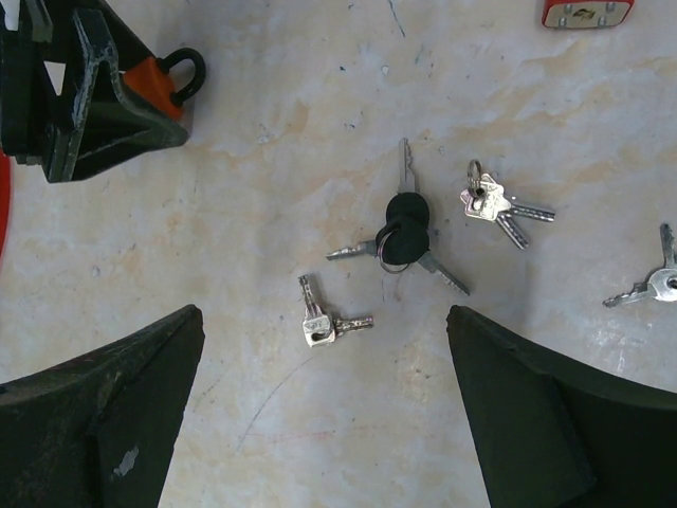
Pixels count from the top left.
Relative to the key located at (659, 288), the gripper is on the left.
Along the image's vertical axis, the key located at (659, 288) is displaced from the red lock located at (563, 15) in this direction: down.
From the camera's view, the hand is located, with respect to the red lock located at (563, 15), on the left.
